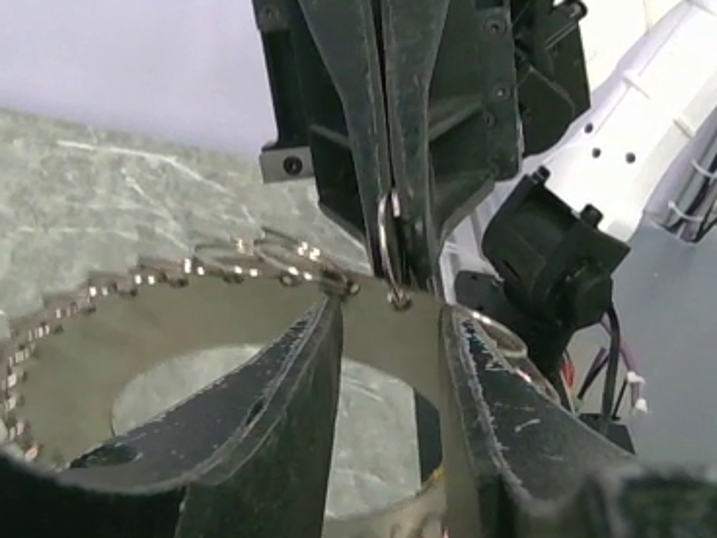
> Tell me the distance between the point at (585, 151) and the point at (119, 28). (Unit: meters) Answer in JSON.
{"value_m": 0.47}
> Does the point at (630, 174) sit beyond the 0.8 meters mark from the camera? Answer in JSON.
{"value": false}
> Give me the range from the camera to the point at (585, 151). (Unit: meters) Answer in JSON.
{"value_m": 0.46}
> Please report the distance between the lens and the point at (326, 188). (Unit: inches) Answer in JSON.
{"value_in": 9}
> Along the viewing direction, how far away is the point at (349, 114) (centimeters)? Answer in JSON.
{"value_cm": 16}
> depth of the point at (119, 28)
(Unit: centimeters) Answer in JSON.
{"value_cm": 71}
